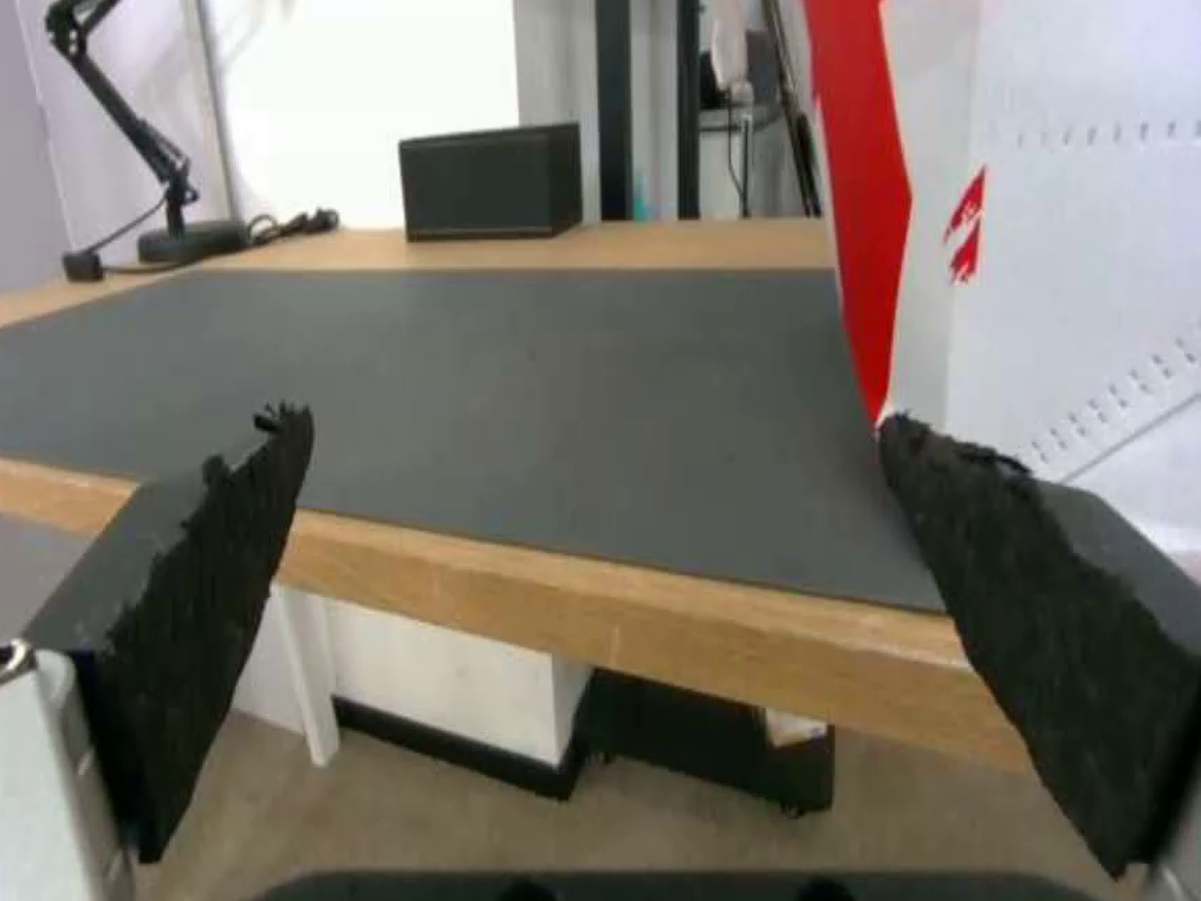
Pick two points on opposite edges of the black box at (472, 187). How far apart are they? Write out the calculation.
True size ≈ 22.4 cm
Edge pixels: (403, 193), (580, 178)
Apparent size = √((580 − 403)² + (193 − 178)²) = 178 px
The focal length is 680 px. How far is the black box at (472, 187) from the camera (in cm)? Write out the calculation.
Depth = focal length × true size ÷ apparent size = 680 × 22.4 ÷ 178 = 85.6 cm
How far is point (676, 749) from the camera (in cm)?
121.4
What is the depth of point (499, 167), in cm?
80.8
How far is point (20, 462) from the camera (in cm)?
38.7
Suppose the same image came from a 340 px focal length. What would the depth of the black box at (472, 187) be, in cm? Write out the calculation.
Depth = focal length × true size ÷ apparent size = 340 × 22.4 ÷ 178 = 42.8 cm
